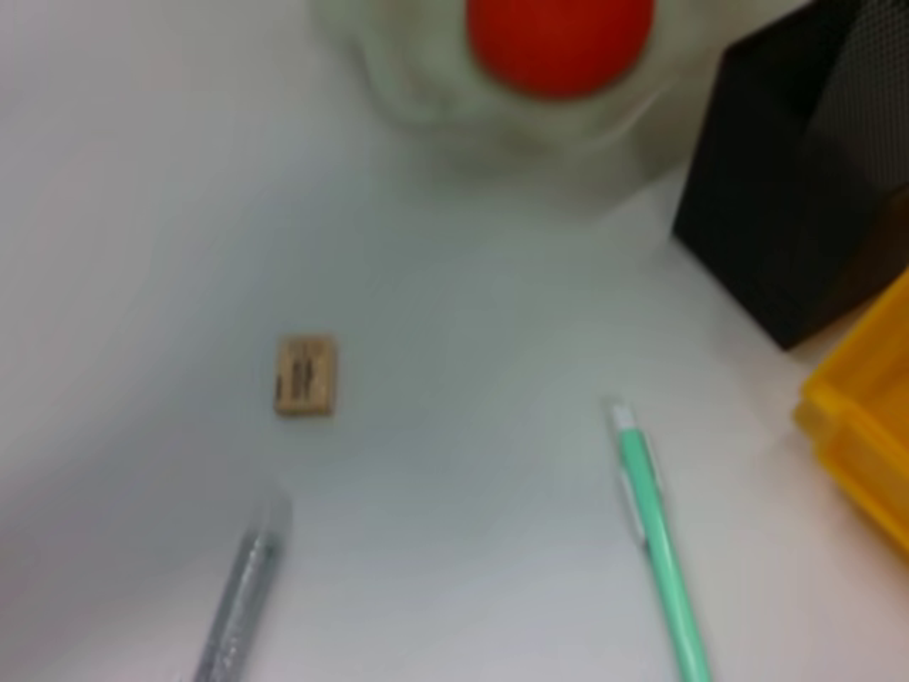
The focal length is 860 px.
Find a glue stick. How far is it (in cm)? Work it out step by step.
Pixel: (240, 588)
Opposite edges: (227, 584), (266, 597)
Span in pixels = sqrt((266 - 227)**2 + (597 - 584)**2) = 41 px
Real span ~ 1.5 cm
Distance from the camera = focal length * real span / span in pixels = 860 * 1.5 / 41 = 31.5 cm
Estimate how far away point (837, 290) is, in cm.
30.4
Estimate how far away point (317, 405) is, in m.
0.333
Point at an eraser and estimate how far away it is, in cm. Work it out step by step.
Pixel: (307, 374)
Opposite edges: (303, 415), (307, 334)
Span in pixels = sqrt((307 - 303)**2 + (415 - 334)**2) = 81 px
Real span ~ 3.3 cm
Distance from the camera = focal length * real span / span in pixels = 860 * 3.3 / 81 = 35.0 cm
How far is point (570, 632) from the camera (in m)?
0.304
